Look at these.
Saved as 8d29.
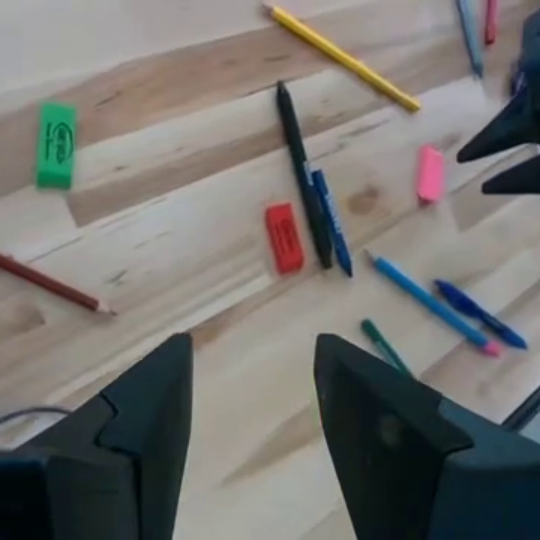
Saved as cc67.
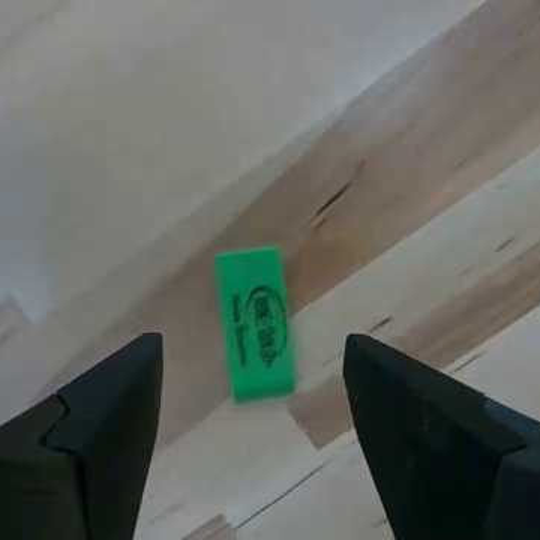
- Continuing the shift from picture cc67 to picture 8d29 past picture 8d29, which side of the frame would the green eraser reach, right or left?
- Left.
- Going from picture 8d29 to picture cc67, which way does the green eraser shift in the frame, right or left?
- Right.
